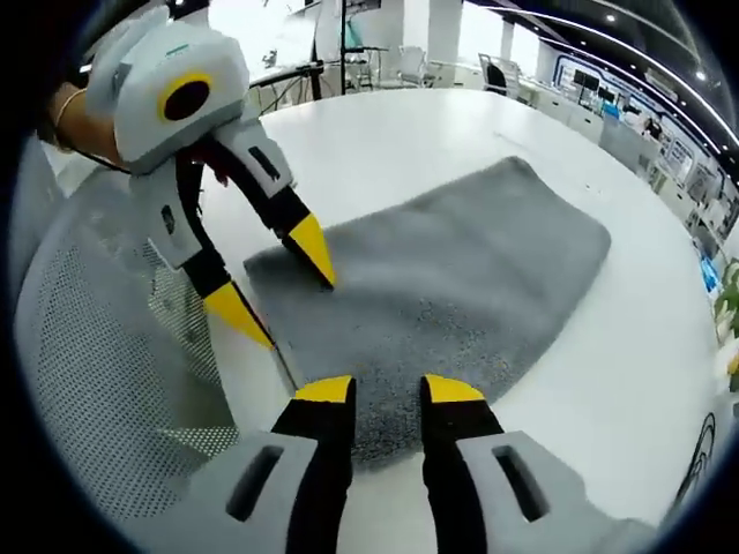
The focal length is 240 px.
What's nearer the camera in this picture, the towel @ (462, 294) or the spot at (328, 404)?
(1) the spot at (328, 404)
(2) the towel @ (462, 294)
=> (1) the spot at (328, 404)
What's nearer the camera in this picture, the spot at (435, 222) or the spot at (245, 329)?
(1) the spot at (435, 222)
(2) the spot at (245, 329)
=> (2) the spot at (245, 329)
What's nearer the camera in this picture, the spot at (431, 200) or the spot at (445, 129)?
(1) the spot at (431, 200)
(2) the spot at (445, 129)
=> (1) the spot at (431, 200)
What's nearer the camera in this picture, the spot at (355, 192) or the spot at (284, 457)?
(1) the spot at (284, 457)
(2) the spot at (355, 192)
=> (1) the spot at (284, 457)
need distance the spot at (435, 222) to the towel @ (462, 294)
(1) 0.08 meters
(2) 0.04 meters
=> (1) 0.08 meters
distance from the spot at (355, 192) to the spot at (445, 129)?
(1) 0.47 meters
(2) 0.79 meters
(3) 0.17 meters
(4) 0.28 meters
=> (4) 0.28 meters
